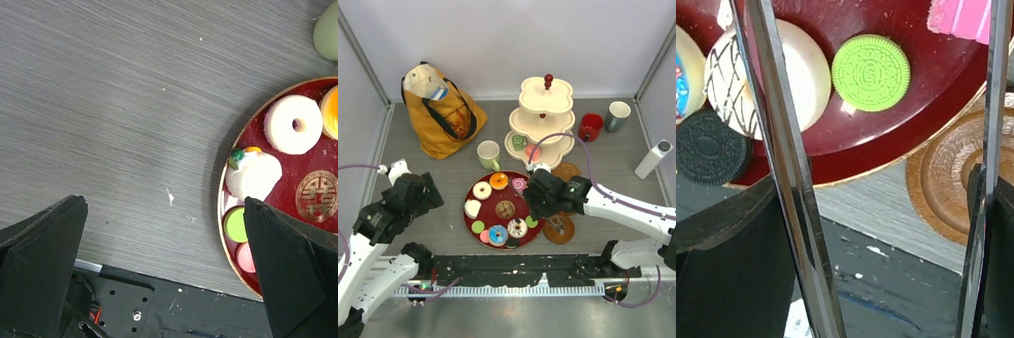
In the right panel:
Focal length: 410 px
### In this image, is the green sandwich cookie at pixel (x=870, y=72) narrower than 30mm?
no

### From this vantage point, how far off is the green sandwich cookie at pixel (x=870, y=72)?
approx. 22cm

